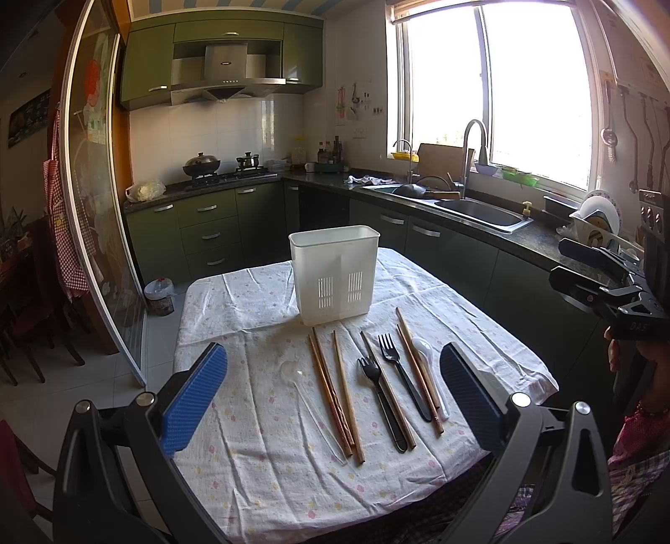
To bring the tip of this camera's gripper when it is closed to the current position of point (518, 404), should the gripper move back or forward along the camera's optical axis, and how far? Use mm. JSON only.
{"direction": "back", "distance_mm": 72}

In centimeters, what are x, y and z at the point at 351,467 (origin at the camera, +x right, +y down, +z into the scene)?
(2.0, 21.4, 22.6)

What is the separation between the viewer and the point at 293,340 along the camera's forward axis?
41.6 centimetres

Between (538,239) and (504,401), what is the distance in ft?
2.945

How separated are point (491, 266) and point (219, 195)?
5.721 ft

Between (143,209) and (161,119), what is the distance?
2.978 feet

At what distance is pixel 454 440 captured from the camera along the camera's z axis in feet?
0.792

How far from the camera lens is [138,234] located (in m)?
1.441

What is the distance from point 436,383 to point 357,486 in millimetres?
187

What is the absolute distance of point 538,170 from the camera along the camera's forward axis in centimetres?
92.8

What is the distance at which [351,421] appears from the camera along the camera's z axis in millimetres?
281

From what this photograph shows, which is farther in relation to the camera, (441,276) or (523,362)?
(441,276)

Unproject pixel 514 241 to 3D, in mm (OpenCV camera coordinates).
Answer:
(540, -98, 626)

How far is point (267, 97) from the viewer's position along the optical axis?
6.554 ft

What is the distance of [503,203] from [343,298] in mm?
1103

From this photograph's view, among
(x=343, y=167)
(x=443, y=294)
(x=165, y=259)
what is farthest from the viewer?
(x=343, y=167)

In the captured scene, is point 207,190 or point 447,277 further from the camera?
point 207,190

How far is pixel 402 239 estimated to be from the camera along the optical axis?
1033 millimetres

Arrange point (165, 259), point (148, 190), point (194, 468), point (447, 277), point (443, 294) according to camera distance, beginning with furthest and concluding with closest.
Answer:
1. point (165, 259)
2. point (148, 190)
3. point (447, 277)
4. point (443, 294)
5. point (194, 468)

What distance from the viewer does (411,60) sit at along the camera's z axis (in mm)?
1286

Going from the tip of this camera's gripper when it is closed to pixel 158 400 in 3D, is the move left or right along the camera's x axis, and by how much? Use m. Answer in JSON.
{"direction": "left", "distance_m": 0.060}

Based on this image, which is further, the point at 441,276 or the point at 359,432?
the point at 441,276

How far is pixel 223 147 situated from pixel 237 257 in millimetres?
1044

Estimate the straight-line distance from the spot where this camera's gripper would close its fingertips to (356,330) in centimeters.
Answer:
31.6

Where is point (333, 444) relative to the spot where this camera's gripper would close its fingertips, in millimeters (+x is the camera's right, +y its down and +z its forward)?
(1, 164, 124)

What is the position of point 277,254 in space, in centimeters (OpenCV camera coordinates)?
(-47.5, -17.1, 217.5)

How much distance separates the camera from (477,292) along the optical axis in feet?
2.558
